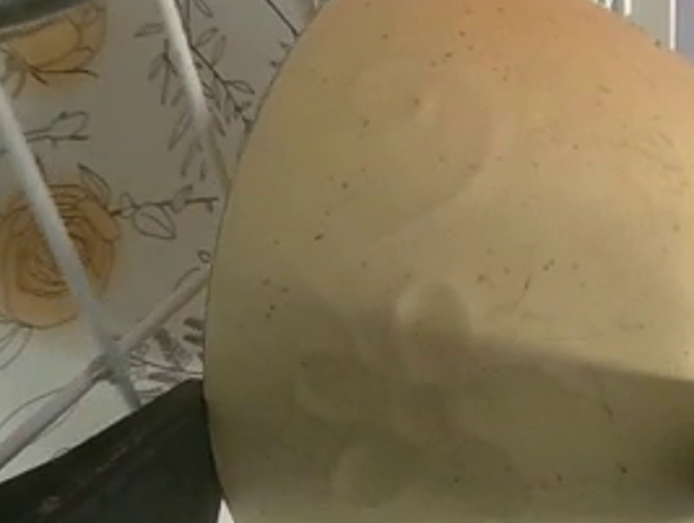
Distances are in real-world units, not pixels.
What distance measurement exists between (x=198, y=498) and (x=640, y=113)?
0.250ft

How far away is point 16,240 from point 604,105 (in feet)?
0.342

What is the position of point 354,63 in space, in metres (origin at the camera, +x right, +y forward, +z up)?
(0.001, 0.129, 0.025)

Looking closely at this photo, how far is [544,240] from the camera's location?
0.120m

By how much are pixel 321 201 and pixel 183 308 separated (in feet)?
0.317

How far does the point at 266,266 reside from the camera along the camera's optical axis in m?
0.125

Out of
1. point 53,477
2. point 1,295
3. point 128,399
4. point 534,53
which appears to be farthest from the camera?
point 128,399

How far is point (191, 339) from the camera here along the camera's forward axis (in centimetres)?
21.9

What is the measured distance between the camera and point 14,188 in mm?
178

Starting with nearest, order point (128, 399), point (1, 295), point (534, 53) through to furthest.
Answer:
point (534, 53) < point (1, 295) < point (128, 399)

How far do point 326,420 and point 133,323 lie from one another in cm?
8.9

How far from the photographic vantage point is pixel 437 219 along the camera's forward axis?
12.1 cm

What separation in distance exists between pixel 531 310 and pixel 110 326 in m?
0.106

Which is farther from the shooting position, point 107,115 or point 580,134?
point 107,115

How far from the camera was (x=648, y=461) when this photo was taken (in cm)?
12.4

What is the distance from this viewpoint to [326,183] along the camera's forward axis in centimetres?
12.5

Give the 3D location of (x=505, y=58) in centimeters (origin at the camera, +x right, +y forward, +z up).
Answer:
(2.0, 12.6, 2.5)

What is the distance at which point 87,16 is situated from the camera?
0.591 ft

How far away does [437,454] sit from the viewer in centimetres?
12.5

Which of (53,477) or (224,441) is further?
(224,441)

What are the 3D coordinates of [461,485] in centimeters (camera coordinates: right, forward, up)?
(1.4, 12.5, -2.8)

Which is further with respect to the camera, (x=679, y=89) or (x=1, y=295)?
(x=1, y=295)
